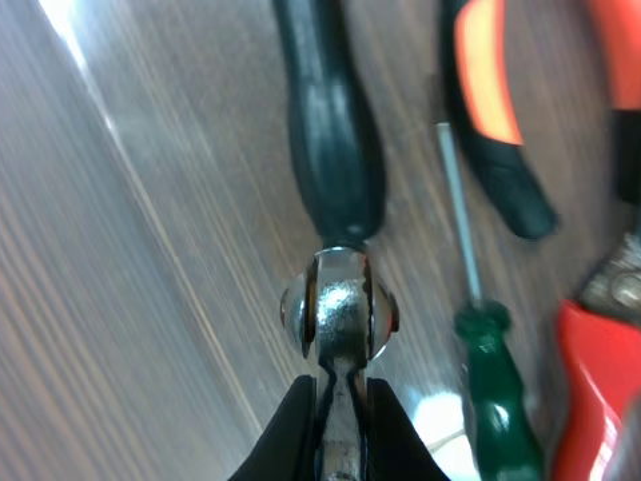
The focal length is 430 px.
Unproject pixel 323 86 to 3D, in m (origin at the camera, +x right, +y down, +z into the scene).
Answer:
(0.001, -0.034, 0.096)

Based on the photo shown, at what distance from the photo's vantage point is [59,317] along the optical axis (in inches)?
5.90

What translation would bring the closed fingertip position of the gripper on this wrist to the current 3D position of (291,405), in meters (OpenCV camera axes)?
(-0.009, -0.005, -0.018)

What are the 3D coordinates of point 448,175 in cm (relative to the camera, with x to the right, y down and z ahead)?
(3.7, -1.9, 12.5)

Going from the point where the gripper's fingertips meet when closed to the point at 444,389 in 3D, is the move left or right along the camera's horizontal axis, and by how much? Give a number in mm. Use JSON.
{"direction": "right", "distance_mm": 37}

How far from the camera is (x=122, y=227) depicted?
14.0 cm

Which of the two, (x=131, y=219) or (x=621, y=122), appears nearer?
(x=621, y=122)

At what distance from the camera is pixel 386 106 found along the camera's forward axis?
0.122 meters

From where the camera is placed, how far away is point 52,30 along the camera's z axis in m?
0.127

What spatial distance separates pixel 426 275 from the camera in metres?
0.133

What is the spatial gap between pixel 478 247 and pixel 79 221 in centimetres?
12.5

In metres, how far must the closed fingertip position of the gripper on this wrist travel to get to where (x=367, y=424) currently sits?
0.020

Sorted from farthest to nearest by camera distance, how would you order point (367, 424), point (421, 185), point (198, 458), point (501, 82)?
point (198, 458)
point (421, 185)
point (501, 82)
point (367, 424)

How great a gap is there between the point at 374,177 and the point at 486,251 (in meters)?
0.049

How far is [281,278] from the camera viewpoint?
0.453ft

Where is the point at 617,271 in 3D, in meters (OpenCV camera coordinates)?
(0.080, 0.009, 0.113)

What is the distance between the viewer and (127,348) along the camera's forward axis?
150 millimetres

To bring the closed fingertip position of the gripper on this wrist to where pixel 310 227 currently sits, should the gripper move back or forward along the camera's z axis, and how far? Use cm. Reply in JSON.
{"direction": "forward", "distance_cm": 3.8}

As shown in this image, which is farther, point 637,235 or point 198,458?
point 198,458

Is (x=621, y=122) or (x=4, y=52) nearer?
(x=621, y=122)

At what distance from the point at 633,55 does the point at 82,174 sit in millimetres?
155

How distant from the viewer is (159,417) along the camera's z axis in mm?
156

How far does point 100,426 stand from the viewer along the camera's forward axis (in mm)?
159

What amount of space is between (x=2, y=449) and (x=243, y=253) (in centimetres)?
12.4

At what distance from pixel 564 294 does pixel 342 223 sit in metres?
0.077

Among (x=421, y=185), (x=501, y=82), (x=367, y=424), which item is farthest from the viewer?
(x=421, y=185)
